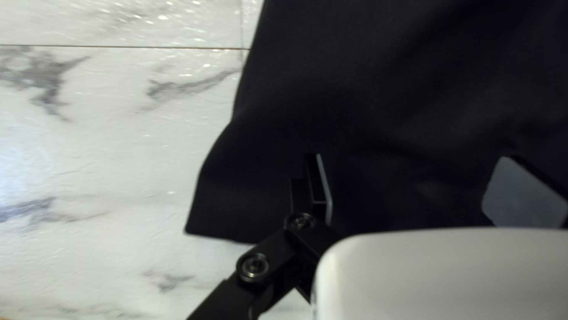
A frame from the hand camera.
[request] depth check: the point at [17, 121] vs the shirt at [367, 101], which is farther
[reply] point at [17, 121]
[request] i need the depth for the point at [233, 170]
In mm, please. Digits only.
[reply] 207
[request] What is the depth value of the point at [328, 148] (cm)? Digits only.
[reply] 19.9
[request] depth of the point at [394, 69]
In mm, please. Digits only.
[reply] 181
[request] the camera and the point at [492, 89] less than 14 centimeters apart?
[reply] no
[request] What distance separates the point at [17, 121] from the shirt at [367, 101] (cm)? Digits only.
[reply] 26.2
